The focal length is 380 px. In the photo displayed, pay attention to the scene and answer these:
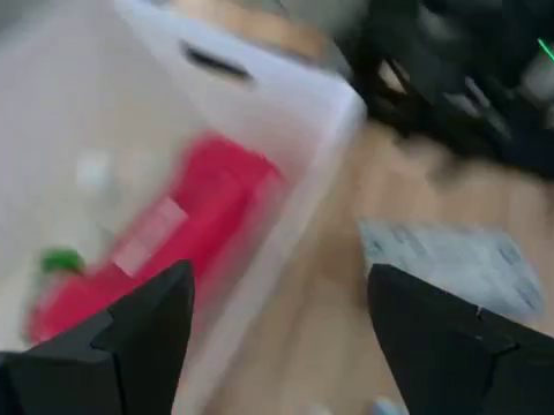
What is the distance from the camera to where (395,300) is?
90 mm

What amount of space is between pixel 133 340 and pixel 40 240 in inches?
16.65

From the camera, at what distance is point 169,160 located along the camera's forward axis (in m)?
0.51

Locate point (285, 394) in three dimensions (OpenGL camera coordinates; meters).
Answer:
(0.009, -0.209, -0.414)

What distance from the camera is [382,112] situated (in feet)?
1.97

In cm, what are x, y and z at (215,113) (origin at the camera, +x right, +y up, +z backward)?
(-7.4, 11.2, -44.3)

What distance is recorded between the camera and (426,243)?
1.562ft

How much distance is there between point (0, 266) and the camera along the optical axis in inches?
14.40

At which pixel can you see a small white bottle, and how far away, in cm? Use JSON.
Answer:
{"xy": [91, 173], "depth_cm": 42.5}

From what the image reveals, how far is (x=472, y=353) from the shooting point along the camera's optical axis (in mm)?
66

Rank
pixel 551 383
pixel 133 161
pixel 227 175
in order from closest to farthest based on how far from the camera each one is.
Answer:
1. pixel 551 383
2. pixel 227 175
3. pixel 133 161

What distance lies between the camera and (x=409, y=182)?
0.57 m

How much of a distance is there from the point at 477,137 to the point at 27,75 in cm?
59.7

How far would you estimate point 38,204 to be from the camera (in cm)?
38.5

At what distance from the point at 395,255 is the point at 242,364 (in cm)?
22.2

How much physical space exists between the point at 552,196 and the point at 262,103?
47.7 cm

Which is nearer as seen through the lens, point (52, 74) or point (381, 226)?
point (52, 74)

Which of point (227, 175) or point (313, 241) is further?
point (313, 241)
